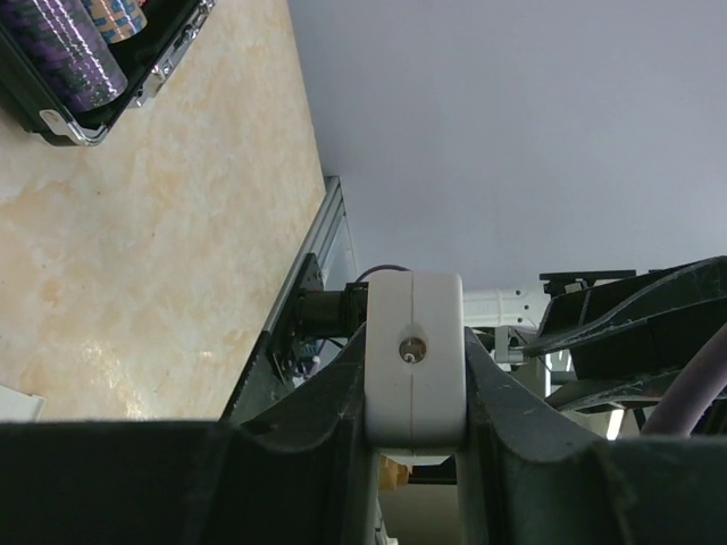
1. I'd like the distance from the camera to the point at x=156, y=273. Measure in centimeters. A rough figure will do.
Close to 38 cm.
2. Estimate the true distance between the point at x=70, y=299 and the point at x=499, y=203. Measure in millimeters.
698 mm
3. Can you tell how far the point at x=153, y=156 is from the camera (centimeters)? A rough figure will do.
That's 38 cm.
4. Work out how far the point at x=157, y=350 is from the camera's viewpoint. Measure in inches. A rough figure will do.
Somewhere near 15 in.
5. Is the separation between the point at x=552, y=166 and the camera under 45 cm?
no
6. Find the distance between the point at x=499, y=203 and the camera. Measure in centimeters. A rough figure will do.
85 cm from the camera.
